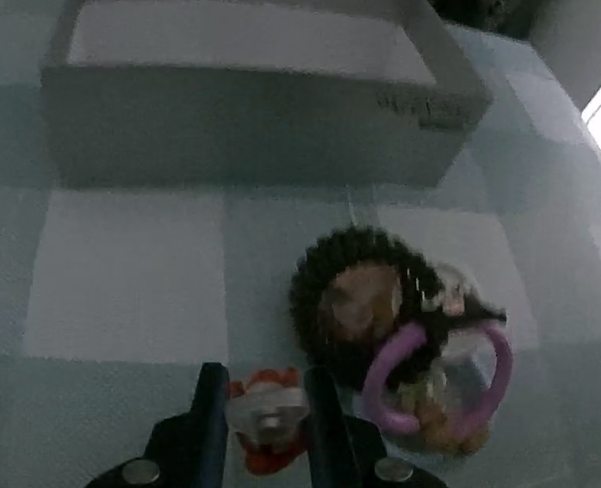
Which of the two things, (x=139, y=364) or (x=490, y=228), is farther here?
(x=490, y=228)

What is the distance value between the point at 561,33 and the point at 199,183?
0.50 m

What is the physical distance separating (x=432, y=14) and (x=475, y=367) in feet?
0.57

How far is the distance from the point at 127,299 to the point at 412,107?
134 millimetres

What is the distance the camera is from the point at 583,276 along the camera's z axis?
230 millimetres

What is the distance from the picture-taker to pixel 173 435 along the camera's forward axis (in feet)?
0.28

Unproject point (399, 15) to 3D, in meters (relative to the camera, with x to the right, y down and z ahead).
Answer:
(0.058, -0.130, 0.246)

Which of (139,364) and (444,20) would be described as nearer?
(139,364)

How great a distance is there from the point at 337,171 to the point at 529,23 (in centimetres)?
47.7

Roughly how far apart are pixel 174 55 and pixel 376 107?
0.404 feet

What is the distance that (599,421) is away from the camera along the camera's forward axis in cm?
18.1

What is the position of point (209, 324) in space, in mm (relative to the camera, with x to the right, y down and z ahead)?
(-32, 29, 167)

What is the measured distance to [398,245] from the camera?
0.16m

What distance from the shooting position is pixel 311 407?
99 millimetres

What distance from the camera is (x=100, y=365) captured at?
0.15 metres

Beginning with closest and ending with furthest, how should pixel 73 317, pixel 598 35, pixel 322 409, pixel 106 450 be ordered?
pixel 322 409
pixel 106 450
pixel 73 317
pixel 598 35

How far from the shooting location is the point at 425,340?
137 mm

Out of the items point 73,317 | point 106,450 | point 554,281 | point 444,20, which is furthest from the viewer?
point 444,20

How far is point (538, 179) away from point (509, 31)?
13.85 inches

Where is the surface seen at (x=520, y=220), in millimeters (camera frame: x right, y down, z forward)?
(119, -14, 240)

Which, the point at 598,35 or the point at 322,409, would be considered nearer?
the point at 322,409

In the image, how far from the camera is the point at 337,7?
23.8 cm

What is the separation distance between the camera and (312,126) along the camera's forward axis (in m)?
0.18
